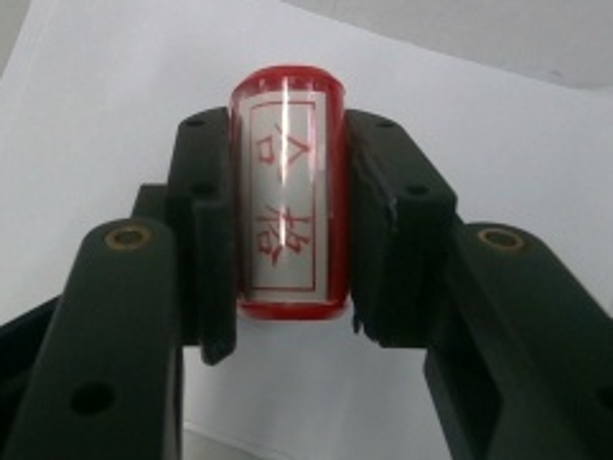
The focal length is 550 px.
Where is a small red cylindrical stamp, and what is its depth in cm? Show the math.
Position in the image: (288, 161)
Edges: (284, 66), (297, 317)
Size in pixels = √((297 - 284)² + (317 - 66)²) = 251 px
True size ≈ 4.7 cm
Distance from the camera = focal length × true size / size in pixels = 550 × 4.7 / 251 = 10.3 cm
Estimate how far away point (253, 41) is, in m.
0.14
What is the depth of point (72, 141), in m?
0.14
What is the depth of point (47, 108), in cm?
13.8
